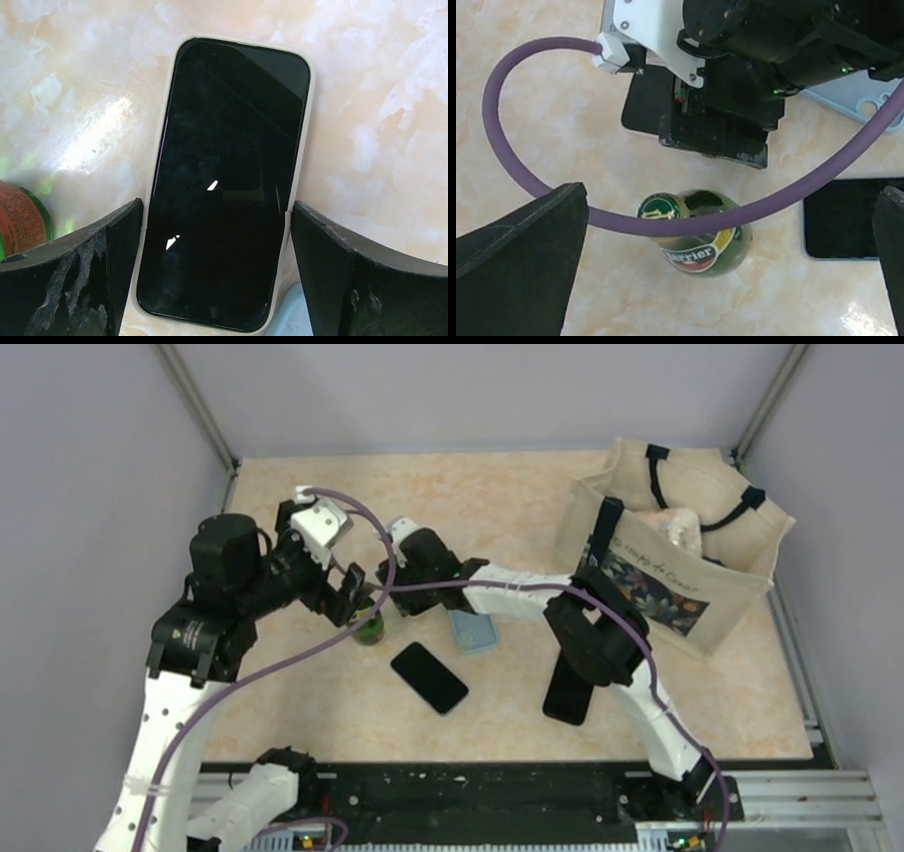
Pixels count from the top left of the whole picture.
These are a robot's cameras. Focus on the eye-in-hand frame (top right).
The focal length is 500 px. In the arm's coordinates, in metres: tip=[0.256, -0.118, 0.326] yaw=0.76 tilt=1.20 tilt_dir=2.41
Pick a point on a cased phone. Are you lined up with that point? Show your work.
Cased phone: at (647, 104)
Spot straight below the gripper: (796, 268)
Offset right in the picture ≈ -0.138 m
Offset up in the picture ≈ 0.156 m
Picture right, in the arm's axes = (cos(yaw), sin(yaw)) = (cos(0.76), sin(0.76)) = (0.725, 0.689)
Picture up, in the arm's axes = (-sin(yaw), cos(yaw)) = (-0.689, 0.725)
Move = offset right × picture right + offset up × picture up = -0.138 × (0.725, 0.689) + 0.156 × (-0.689, 0.725) = (-0.208, 0.018) m
Target = tip + move = (0.256, -0.118) + (-0.208, 0.018) = (0.048, -0.100) m
Length of the move = √((-0.208)² + 0.018²) = 0.209 m
Lined up (within 0.02 m)? 0.209 ≥ 0.02, so no
